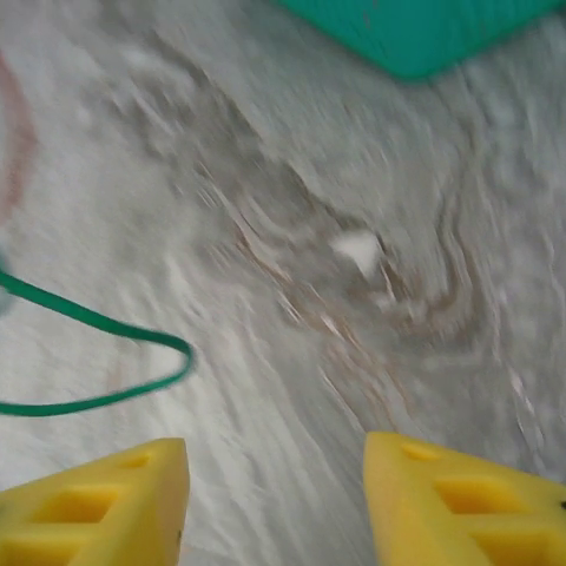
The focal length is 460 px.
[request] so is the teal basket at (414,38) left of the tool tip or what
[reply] No
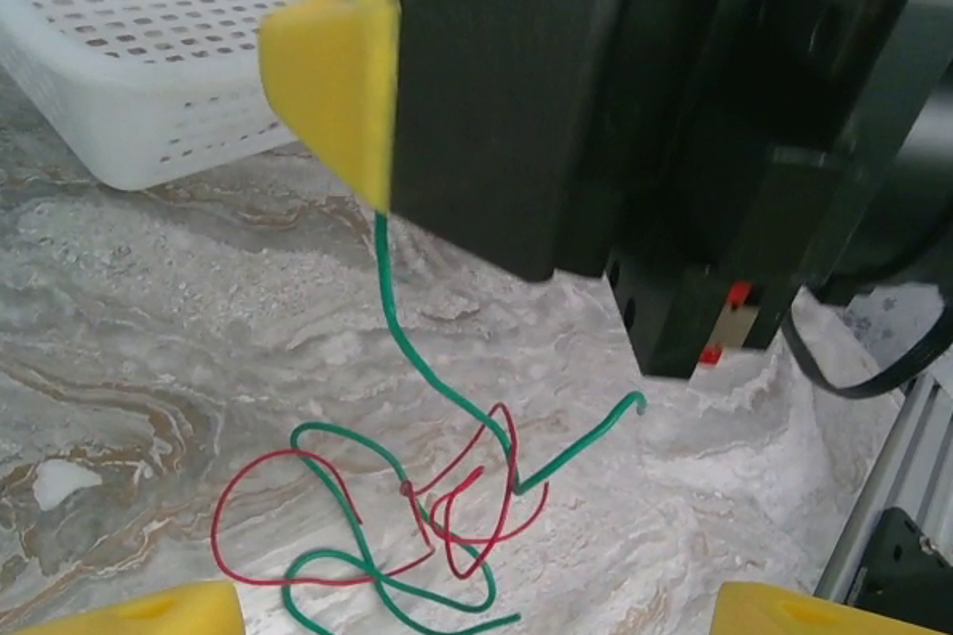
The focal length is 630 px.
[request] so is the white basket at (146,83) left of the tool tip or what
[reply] Yes
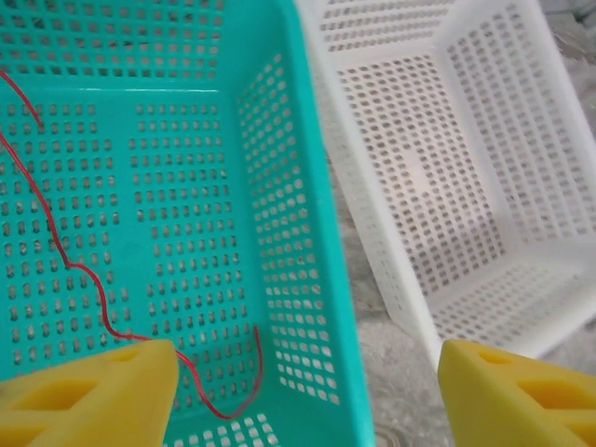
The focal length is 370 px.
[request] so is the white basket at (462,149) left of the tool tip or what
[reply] No
